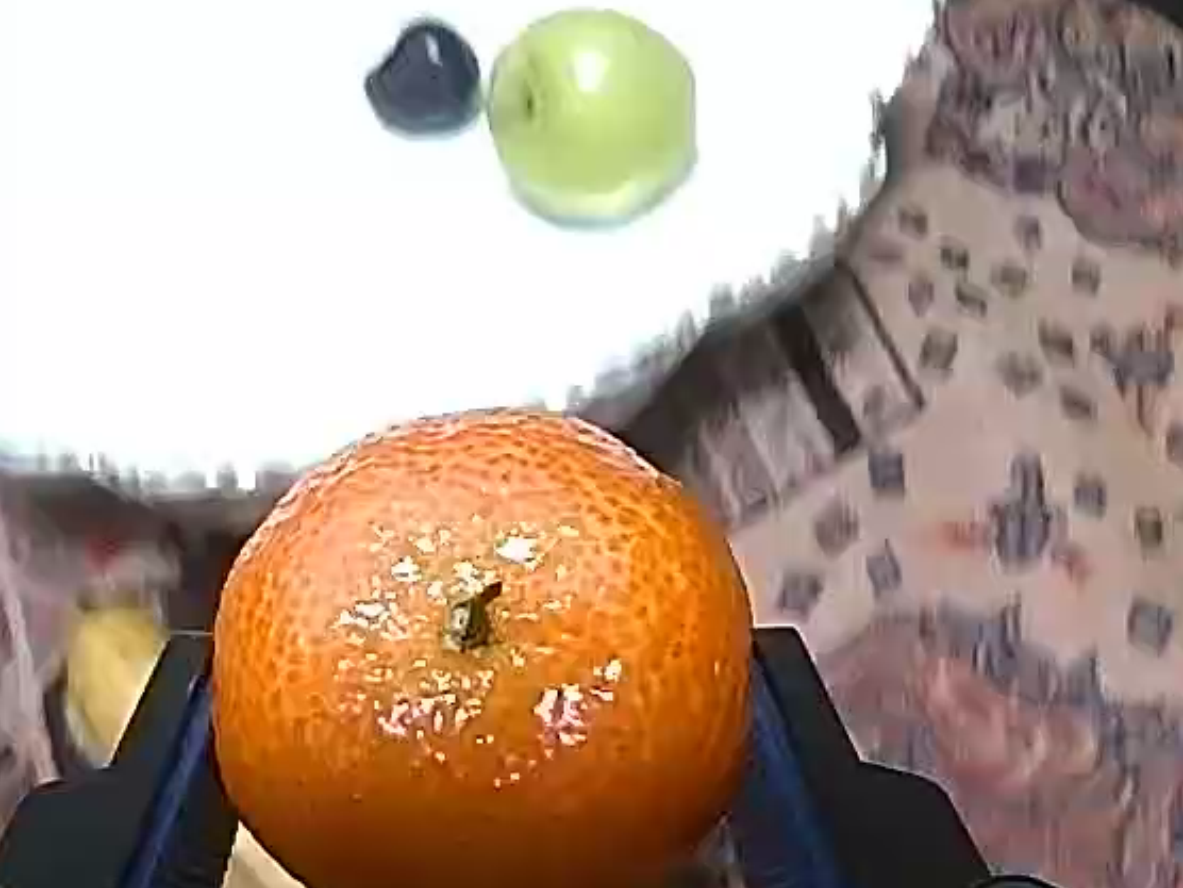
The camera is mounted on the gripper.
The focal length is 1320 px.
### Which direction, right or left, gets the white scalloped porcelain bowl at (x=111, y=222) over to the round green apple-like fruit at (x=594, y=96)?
Right.

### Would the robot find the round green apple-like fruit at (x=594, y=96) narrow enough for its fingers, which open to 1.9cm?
No.

